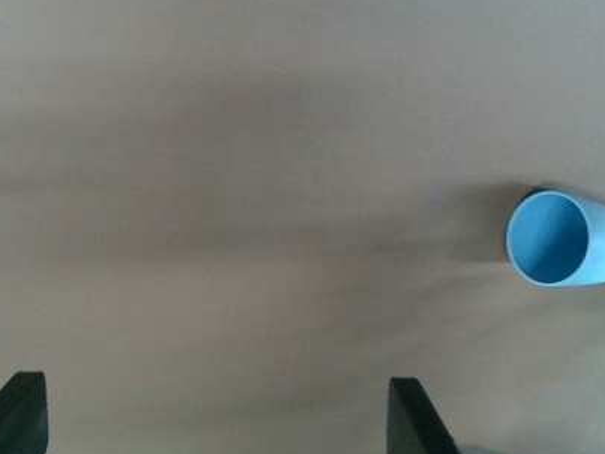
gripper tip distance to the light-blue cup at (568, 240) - 43.6 cm
